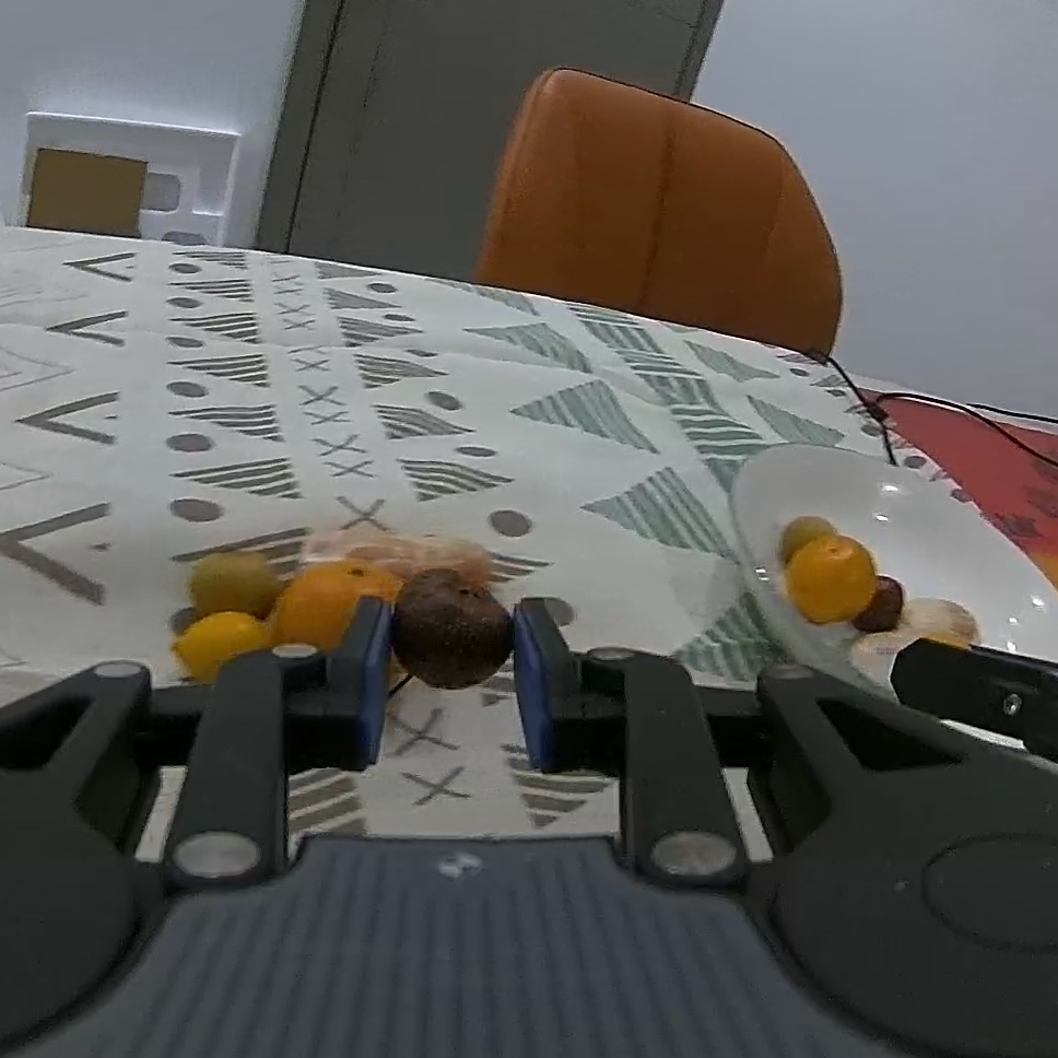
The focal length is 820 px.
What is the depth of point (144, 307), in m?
0.402
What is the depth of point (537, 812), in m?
0.211
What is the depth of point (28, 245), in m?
0.436
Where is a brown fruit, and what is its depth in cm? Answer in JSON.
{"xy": [449, 629], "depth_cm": 13.9}
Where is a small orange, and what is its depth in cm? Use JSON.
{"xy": [832, 574], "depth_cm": 30.1}
